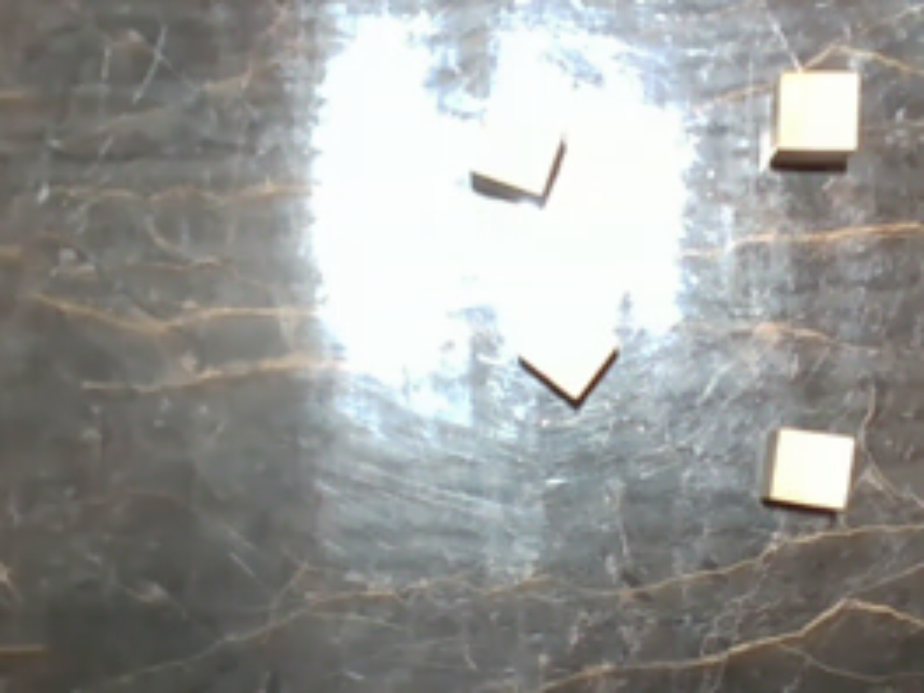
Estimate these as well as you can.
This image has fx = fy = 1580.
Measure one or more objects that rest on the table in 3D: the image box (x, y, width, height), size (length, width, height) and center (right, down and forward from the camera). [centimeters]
1. small wooden cube: [770, 70, 88, 98], [2.1, 1.9, 2.0], [9.0, -5.7, 41.4] cm

